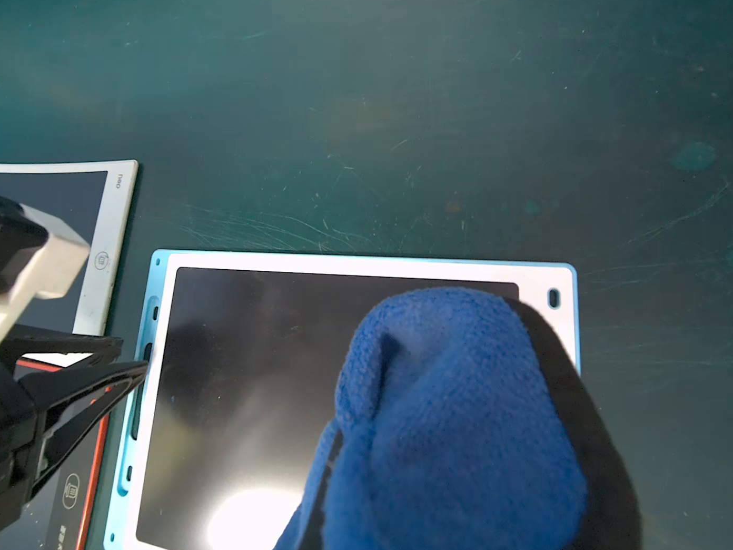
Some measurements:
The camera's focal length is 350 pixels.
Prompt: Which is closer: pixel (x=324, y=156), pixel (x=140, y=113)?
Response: pixel (x=324, y=156)

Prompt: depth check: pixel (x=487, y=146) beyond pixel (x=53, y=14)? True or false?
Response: False.

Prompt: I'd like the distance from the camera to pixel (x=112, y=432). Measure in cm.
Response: 25.4

